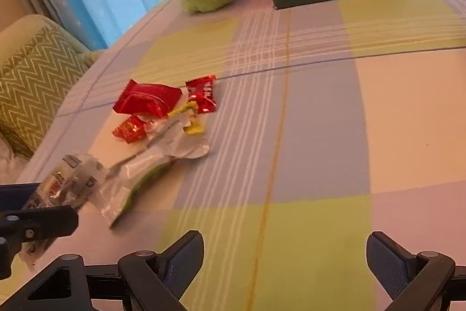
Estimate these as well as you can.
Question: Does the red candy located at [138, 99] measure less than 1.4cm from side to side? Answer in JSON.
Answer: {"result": false}

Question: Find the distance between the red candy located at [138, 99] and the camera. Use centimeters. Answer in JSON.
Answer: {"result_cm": 33.2}

